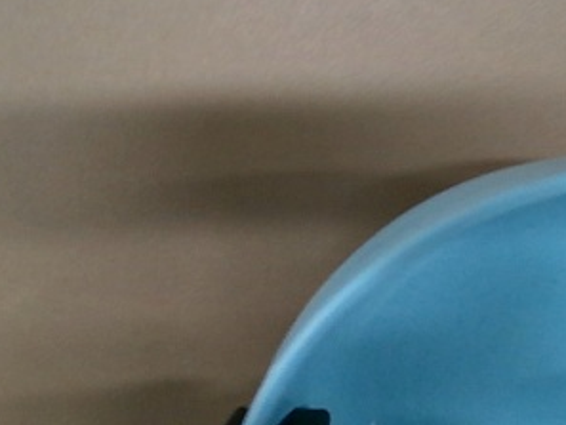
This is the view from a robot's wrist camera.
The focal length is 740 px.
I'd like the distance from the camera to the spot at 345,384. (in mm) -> 160 millimetres
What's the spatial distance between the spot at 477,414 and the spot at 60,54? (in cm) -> 12.6 centimetres
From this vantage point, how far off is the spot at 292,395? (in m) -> 0.142 metres
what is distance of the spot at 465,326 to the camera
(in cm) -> 16.3 centimetres
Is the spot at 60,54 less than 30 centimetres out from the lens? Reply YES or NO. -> YES
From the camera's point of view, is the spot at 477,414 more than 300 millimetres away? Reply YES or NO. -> NO
